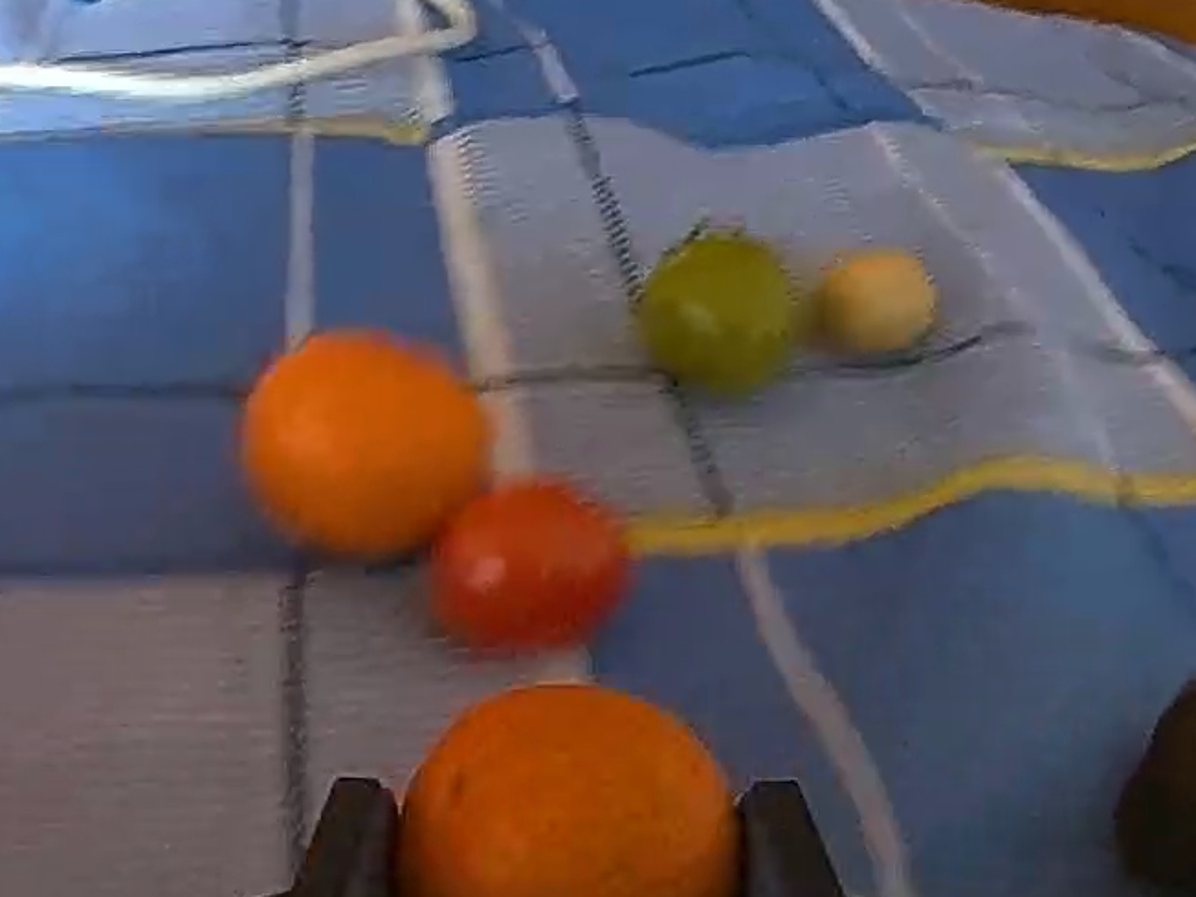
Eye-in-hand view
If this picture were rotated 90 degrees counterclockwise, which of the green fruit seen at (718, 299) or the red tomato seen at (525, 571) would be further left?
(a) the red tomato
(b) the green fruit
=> b
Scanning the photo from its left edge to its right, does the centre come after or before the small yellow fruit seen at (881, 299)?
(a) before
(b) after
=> a
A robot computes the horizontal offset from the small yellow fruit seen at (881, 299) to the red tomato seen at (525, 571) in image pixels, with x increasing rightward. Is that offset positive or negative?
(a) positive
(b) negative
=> b
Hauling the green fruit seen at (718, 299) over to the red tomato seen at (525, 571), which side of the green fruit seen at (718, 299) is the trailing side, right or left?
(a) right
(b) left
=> a
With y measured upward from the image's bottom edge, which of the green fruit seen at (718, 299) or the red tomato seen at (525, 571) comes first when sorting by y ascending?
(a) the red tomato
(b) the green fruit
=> a
